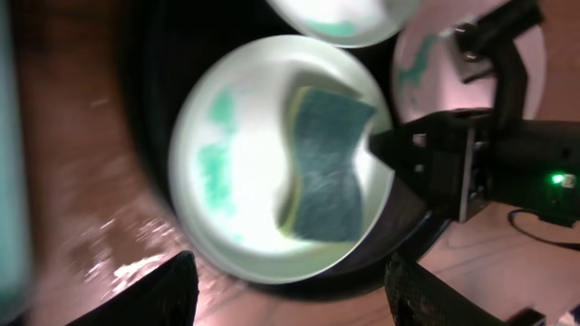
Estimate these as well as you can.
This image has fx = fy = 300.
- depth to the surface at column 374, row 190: 10.7 in
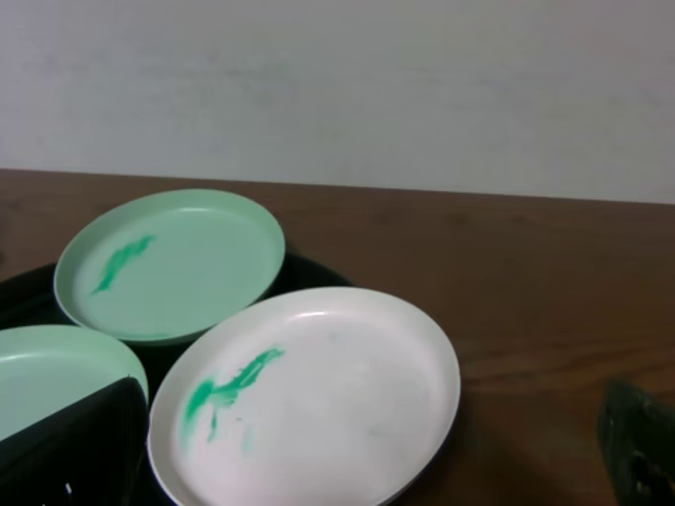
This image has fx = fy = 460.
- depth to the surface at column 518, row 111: 21.3 in
